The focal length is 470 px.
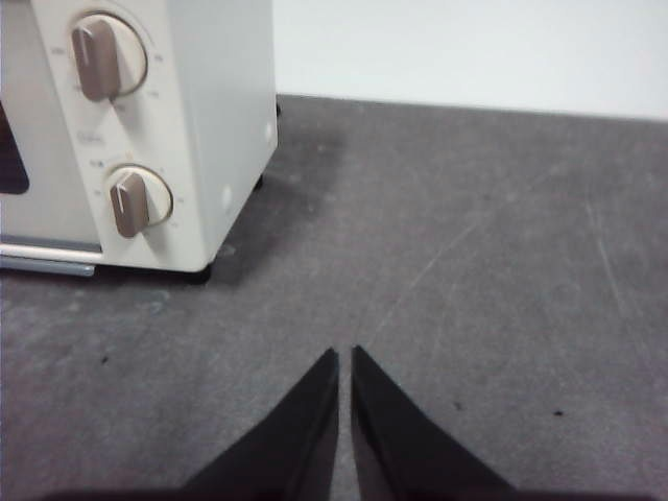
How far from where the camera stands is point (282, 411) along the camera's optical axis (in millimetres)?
87

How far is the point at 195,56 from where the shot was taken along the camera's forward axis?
0.238 m

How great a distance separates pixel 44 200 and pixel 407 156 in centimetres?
35.7

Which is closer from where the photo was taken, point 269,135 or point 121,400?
point 121,400

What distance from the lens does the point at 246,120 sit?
338mm

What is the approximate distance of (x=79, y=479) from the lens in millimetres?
207

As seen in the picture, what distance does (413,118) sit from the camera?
0.628 m

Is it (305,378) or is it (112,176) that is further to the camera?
(112,176)

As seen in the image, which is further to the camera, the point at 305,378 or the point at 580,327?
the point at 580,327

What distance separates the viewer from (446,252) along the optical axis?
1.204 feet

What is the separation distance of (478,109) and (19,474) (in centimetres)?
64.6

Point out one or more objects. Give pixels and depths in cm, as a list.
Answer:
- knobs (110, 57): 21.2 cm

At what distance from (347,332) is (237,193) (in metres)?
0.126

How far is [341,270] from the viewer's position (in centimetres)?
34.2

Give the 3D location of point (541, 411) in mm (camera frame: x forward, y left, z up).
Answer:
(246, -104, -85)

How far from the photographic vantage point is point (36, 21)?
0.706 ft

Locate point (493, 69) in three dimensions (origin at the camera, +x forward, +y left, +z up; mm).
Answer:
(647, -206, 246)

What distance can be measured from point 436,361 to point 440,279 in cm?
8.1
